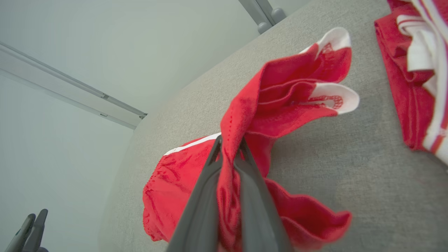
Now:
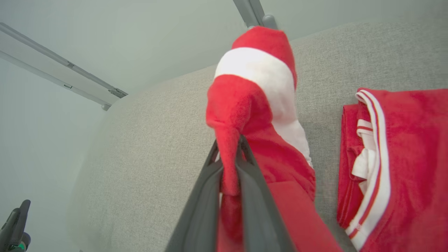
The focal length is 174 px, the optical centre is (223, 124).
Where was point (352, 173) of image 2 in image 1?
[409, 69]
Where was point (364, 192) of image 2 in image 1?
[434, 91]
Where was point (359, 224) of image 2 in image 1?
[443, 128]
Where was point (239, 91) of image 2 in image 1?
moved
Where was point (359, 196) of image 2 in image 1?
[429, 98]
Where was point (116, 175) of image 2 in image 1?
[139, 177]
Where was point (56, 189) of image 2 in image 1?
[91, 212]
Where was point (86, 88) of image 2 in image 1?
[119, 115]
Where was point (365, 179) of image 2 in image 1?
[431, 71]
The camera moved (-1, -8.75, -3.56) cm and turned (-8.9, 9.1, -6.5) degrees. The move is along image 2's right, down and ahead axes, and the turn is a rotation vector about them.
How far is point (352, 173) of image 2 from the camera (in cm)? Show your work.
Same point in image 1: (409, 69)
Lens distortion: too large to triangulate
Estimated depth ≈ 15.8 cm
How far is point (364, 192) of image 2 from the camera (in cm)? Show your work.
Same point in image 1: (434, 91)
Lens distortion: too large to triangulate
Estimated depth ≈ 15.6 cm
